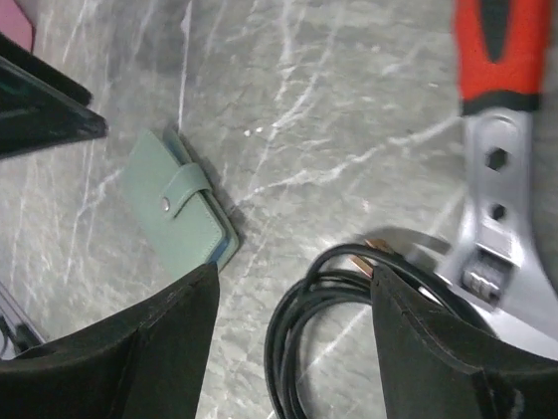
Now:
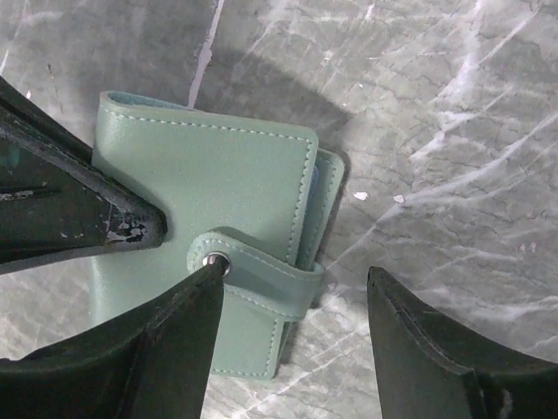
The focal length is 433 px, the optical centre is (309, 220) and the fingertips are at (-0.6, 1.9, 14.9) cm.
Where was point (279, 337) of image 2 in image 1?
[232, 233]
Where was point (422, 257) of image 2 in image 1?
[291, 154]
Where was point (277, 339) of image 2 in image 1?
[231, 235]
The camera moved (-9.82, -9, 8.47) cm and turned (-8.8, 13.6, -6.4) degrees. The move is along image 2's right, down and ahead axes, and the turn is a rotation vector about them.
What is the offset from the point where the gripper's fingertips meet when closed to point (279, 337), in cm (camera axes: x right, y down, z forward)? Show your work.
In image 1: (232, 233)
Lens distortion: small
With the camera's turn undone = (232, 233) rotated by (8.8, -13.6, 6.4) degrees = (121, 149)
Disparity in y = 149 - 337 = -188 px
Pixels from centre = 149 - 220 = -71 px
Depth = (focal length × move down - pixels from centre × move ahead) / disparity = (433 × (-9) - (-71) × 8.47) / (-188) = (-3897 - (-601.37)) / (-188) = -3295.63 / (-188) = 17.5 cm
Right of the camera = (x - centre x) × depth / focal length = (279 - 309) × 17.5 / 433 = -1.2 cm
Down from the camera = (y - centre y) × depth / focal length = (337 - 220) × 17.5 / 433 = 4.7 cm
Offset = (right, down, depth) - fingertips = (-1.2, 4.7, 17.5) - (-0.6, 1.9, 14.9) = (-0.6, 2.8, 2.6) cm
Between the fingers? no
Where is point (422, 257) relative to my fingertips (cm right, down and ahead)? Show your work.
In image 1: (291, 154)
Lens distortion: small
With the camera's turn undone = (291, 154) rotated by (8.8, -13.6, 6.4) degrees = (194, 72)
Disparity in x = 194 - 422 = -228 px
Pixels from centre = 194 - 309 = -115 px
Depth = (focal length × move right - pixels from centre × move ahead) / disparity = (433 × (-9.82) - (-115) × 8.47) / (-228) = (-4252.06 - (-974.05)) / (-228) = -3278.01 / (-228) = 14.4 cm
Right of the camera = (x - centre x) × depth / focal length = (422 - 309) × 14.4 / 433 = 3.8 cm
Down from the camera = (y - centre y) × depth / focal length = (257 - 220) × 14.4 / 433 = 1.2 cm
Offset = (right, down, depth) - fingertips = (3.8, 1.2, 14.4) - (-0.6, 1.9, 14.9) = (4.4, -0.7, -0.5) cm
Between the fingers? maybe
